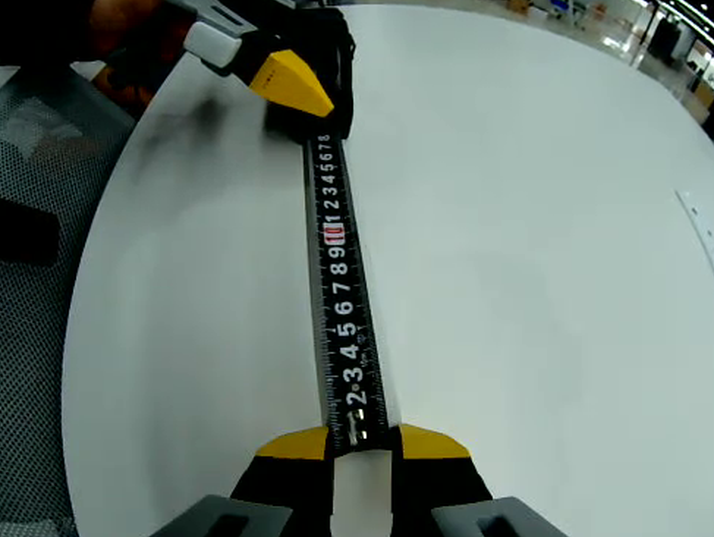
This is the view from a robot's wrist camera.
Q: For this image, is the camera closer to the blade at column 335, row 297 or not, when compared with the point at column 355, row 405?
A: no
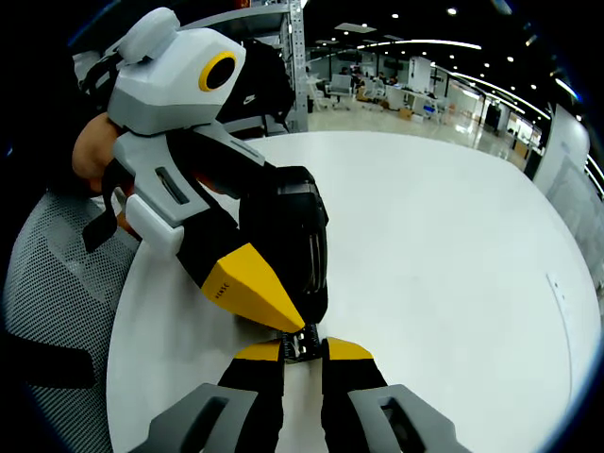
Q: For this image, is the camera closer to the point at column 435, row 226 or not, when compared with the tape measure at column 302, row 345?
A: no
